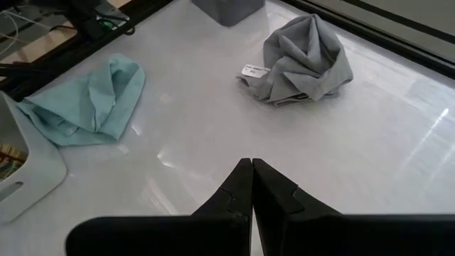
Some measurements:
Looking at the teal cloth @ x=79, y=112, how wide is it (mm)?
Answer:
208 mm
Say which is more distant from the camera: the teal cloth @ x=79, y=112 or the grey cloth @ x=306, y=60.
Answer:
the teal cloth
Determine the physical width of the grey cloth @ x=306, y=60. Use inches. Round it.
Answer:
6 in
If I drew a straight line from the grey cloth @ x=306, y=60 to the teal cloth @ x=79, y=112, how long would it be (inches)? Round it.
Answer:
17 in
